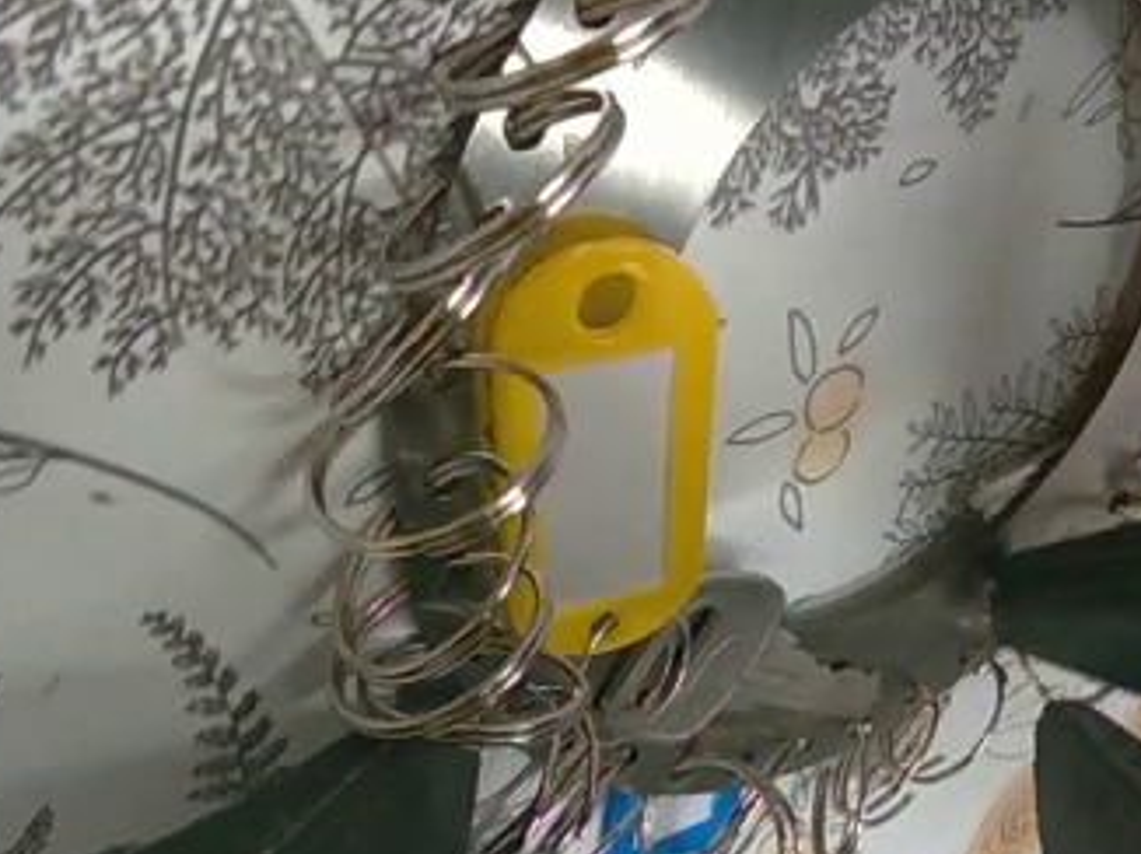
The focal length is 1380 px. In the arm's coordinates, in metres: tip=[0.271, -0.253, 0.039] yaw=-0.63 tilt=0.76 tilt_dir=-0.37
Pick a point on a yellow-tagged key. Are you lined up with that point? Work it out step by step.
Yellow-tagged key: pixel (603, 313)
Where the gripper would land if lowered vertically: (653, 644)
Error right in the image ≈ -0.004 m
Error up in the image ≈ 0.046 m
Image right, in the arm's axes = (cos(yaw), sin(yaw)) = (cos(-0.63), sin(-0.63)) = (0.808, -0.589)
Image up, in the arm's axes = (-sin(yaw), cos(yaw)) = (0.589, 0.808)
Move = error right · image right + error up · image up = -0.004 · (0.808, -0.589) + 0.046 · (0.589, 0.808) = (0.024, 0.040) m
New position = tip + move = (0.271, -0.253) + (0.024, 0.040) = (0.295, -0.213) m
Distance to move = √(0.024² + 0.040²) = 0.047 m
Lined up (within 0.02 m)? 0.047 ≥ 0.02, so no
